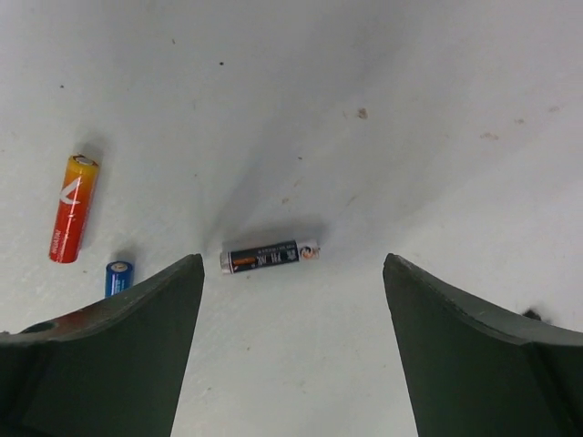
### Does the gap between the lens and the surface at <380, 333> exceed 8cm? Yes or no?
yes

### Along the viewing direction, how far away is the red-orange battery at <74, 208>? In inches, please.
5.2in

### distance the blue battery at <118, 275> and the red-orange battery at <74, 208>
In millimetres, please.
33mm

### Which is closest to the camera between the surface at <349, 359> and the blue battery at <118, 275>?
the blue battery at <118, 275>

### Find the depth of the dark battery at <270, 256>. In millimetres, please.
154mm

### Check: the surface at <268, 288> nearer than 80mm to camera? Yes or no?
no

